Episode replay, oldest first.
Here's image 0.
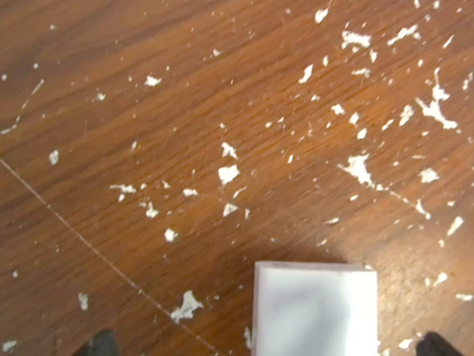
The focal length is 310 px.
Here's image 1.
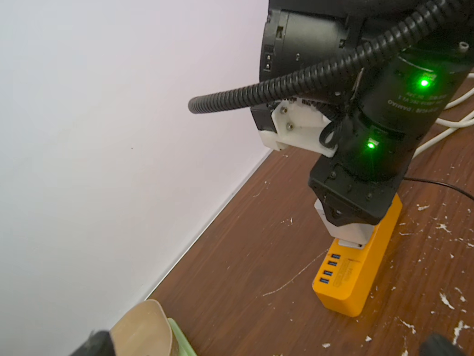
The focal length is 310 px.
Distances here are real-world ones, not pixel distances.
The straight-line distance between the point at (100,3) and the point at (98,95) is 13.9 centimeters.
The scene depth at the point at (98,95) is 53.2 centimeters.
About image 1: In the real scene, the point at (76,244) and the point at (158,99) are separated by 27.0 centimeters, point to point.
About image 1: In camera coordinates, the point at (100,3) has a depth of 51.6 centimeters.
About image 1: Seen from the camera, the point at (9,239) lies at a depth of 49.7 centimeters.
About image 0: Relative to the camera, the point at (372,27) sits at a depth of 16.6 centimeters.
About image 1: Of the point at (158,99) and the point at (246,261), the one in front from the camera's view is the point at (246,261).
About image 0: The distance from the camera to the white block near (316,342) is 11.7 centimeters.
